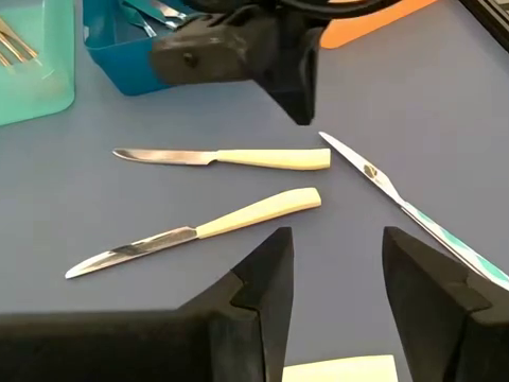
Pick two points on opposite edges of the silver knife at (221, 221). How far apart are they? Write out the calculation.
Real size ≈ 20.5 cm
Edges: (79, 263), (317, 194)
Size in pixels = √((317 - 79)² + (263 - 194)²) = 248 px
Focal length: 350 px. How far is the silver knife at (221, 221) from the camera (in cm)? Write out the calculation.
Depth = focal length × real size / size in pixels = 350 × 20.5 / 248 = 28.9 cm
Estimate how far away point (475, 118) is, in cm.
36.7
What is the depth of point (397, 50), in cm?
43.0
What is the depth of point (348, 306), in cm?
26.3
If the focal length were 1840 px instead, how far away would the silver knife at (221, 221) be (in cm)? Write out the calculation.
Depth = focal length × real size / size in pixels = 1840 × 20.5 / 248 = 152.1 cm
